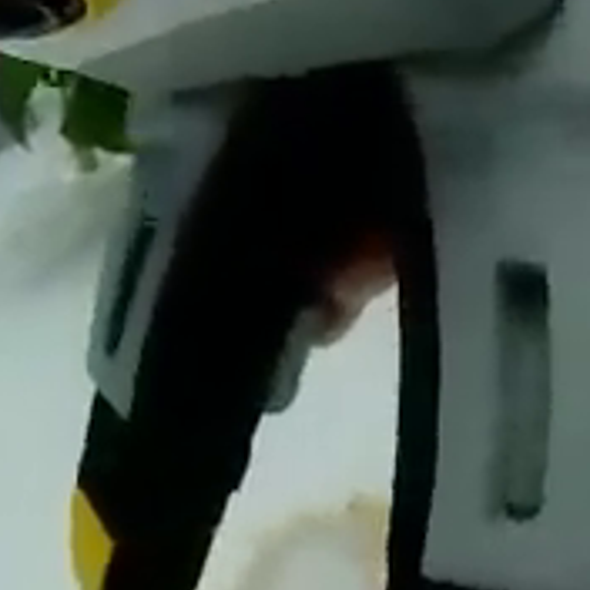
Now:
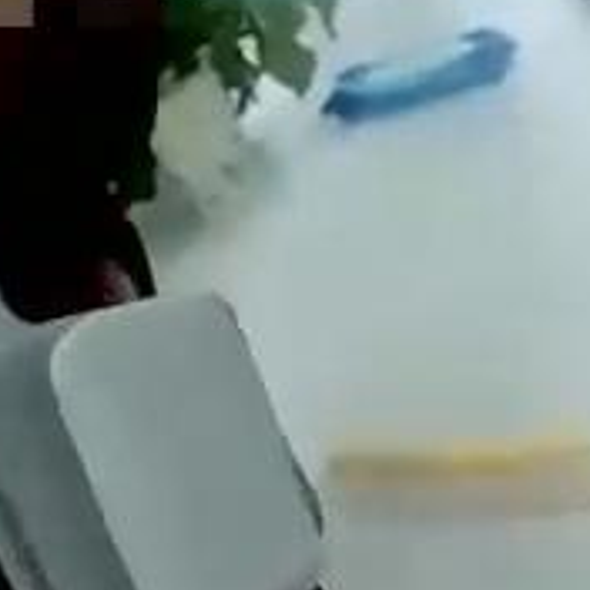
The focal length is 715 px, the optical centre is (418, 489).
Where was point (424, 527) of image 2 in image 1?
hidden
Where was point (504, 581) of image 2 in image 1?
out of view
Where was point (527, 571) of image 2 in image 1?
out of view
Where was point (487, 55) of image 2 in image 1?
hidden
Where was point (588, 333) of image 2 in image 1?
out of view
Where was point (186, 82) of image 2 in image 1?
hidden
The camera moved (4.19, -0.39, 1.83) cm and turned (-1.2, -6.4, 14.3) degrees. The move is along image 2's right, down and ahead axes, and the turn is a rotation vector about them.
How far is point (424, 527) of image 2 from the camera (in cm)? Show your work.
In image 1: hidden, so can't triangulate
Estimated depth ≈ 24.6 cm
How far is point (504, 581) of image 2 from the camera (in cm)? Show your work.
In image 1: out of view, so can't triangulate
Estimated depth ≈ 22.0 cm
